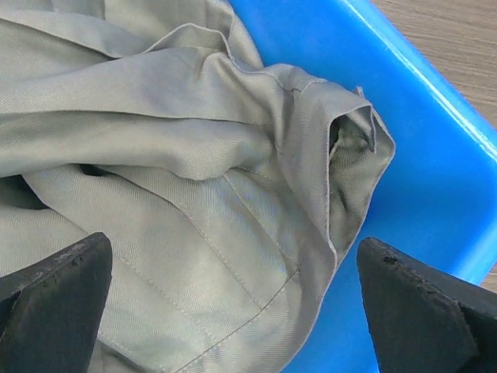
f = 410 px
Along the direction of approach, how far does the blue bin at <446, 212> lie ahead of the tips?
approximately 69 mm
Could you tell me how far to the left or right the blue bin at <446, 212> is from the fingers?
126 mm right
